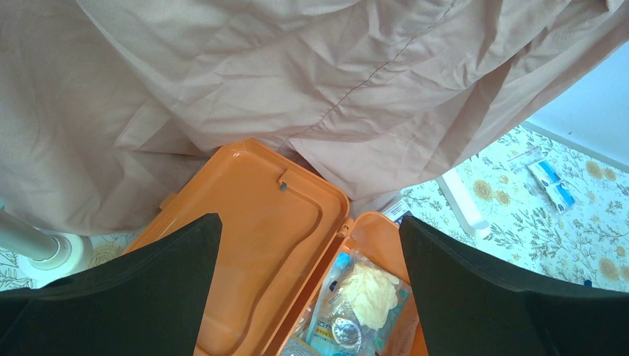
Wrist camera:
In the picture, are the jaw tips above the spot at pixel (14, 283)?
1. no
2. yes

2. yes

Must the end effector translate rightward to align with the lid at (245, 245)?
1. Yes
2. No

2. No

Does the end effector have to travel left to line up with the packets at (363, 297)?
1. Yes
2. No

2. No

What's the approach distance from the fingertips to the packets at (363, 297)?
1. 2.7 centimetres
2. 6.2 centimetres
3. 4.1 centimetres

2. 6.2 centimetres

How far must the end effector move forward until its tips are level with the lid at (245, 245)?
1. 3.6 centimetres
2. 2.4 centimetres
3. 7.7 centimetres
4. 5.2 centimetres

3. 7.7 centimetres

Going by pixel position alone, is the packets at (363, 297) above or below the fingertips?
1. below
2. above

1. below

